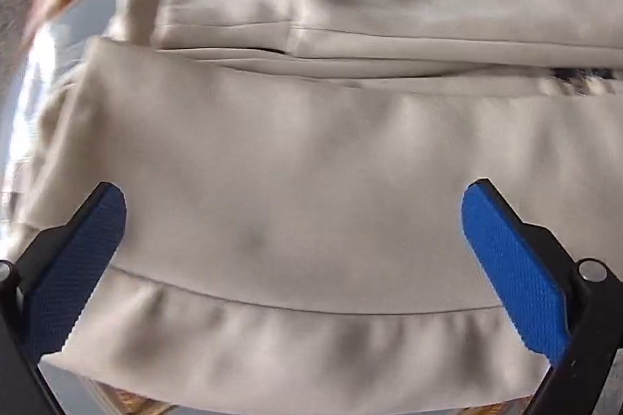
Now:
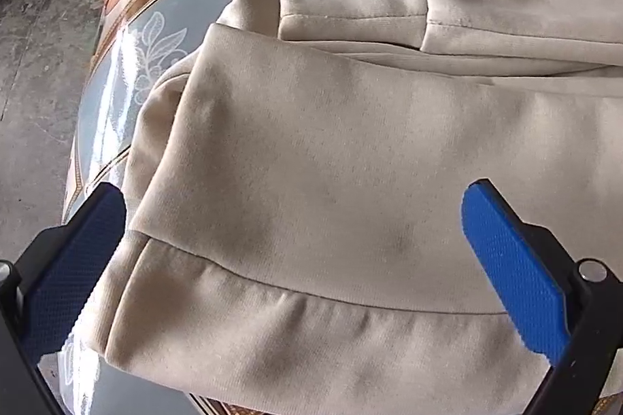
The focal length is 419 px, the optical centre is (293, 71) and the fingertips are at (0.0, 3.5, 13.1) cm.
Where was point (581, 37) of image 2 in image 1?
[462, 36]
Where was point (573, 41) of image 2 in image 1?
[453, 41]
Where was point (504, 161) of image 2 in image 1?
[368, 163]
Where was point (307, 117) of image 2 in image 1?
[174, 122]
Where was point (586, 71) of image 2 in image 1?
[469, 71]
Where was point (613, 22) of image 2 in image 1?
[505, 20]
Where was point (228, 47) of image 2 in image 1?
[107, 58]
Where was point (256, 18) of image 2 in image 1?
[138, 29]
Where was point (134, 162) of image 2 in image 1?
[34, 163]
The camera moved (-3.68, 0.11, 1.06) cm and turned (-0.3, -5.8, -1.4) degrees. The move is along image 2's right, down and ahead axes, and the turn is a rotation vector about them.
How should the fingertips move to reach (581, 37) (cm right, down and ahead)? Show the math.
In image 1: (462, 36)
Lens distortion: too large to triangulate
Depth ≈ 15.3 cm
Right of the camera ≈ 12.8 cm
Down from the camera ≈ -1.5 cm
Offset = (right, down, depth) - fingertips = (12.8, -1.5, 15.3) - (0.0, 3.5, 13.1) = (12.8, -5.0, 2.2) cm
Between the fingers? no
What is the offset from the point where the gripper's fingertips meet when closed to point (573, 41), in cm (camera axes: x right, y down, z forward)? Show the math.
In image 1: (453, 41)
Lens distortion: too large to triangulate
Depth ≈ 15.3 cm
Right of the camera ≈ 12.3 cm
Down from the camera ≈ -1.3 cm
Offset = (right, down, depth) - fingertips = (12.3, -1.3, 15.3) - (0.0, 3.5, 13.1) = (12.3, -4.8, 2.2) cm
Between the fingers? no
